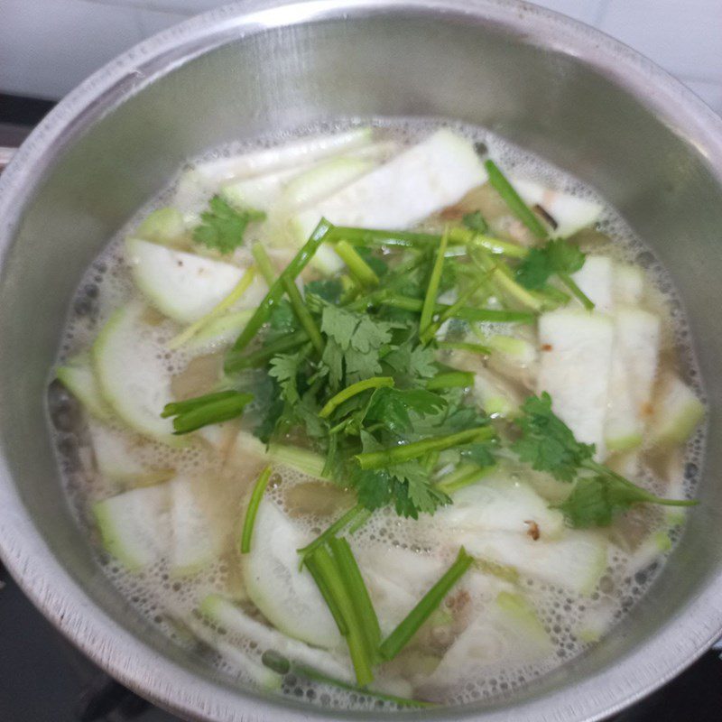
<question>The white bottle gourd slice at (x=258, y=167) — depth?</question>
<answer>13.5 inches</answer>
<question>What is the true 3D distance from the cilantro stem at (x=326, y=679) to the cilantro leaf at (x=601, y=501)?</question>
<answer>3.4 inches</answer>
